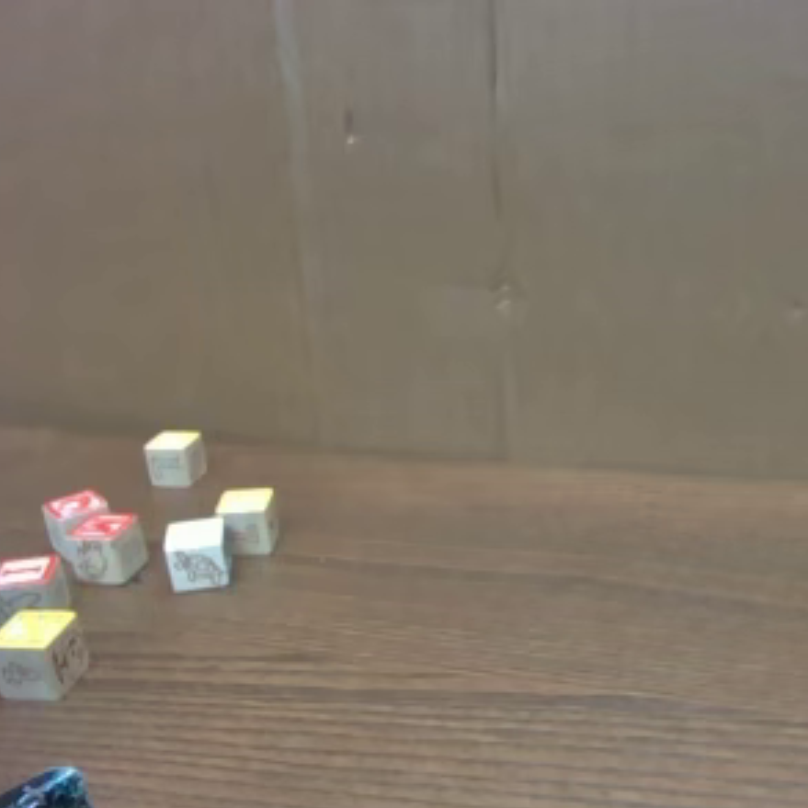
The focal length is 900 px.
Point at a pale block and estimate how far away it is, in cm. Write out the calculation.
Location: (37, 652)
Edge pixels: (38, 610), (38, 699)
Span in the image = 699 − 610 = 89 px
Real span ≈ 4.1 cm
Depth = focal length × real span / span in the image = 900 × 4.1 / 89 = 41.5 cm
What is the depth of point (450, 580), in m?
0.502
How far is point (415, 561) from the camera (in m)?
0.523
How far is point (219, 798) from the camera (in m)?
0.355
